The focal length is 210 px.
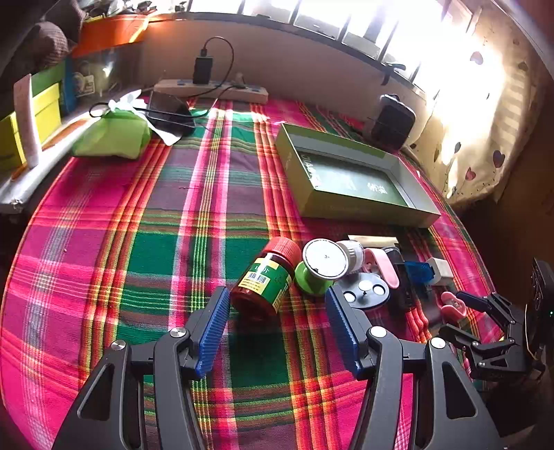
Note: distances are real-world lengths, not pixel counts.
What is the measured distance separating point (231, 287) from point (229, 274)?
0.033ft

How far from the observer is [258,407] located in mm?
99

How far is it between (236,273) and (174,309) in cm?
5.3

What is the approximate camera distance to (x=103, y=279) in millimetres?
117

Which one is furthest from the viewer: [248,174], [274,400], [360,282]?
[248,174]

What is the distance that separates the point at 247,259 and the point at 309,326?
0.070m

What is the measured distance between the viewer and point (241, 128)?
0.959 feet

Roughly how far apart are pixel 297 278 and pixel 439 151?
720mm

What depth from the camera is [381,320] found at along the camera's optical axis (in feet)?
0.530

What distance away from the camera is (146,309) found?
11.7 centimetres

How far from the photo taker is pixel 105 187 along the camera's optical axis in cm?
16.4

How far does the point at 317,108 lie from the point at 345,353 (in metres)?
0.606

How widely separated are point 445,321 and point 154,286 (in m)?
0.297

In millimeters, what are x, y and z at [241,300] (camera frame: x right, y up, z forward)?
(-21, -39, 122)

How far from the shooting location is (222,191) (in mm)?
202

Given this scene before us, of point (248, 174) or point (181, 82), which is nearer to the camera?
point (248, 174)

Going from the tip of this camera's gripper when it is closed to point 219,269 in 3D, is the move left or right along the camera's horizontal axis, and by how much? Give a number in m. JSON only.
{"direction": "left", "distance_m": 0.042}

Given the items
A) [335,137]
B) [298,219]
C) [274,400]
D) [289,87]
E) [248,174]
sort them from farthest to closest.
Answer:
[289,87]
[335,137]
[248,174]
[298,219]
[274,400]

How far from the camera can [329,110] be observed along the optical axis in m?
0.535

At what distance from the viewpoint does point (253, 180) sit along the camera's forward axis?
22.5cm

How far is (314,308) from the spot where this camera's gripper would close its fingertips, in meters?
0.042

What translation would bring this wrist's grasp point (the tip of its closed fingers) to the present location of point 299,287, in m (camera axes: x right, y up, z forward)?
(0.018, -0.005, 0.029)

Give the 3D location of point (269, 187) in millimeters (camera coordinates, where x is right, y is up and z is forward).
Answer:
(-7, 51, 225)

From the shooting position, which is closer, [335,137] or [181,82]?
[335,137]

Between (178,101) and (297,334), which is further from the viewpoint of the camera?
(178,101)

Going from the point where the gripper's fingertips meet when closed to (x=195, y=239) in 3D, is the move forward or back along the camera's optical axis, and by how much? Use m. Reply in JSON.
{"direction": "forward", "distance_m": 0.031}

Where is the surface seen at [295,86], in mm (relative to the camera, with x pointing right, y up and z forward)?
(53, 414, 488)
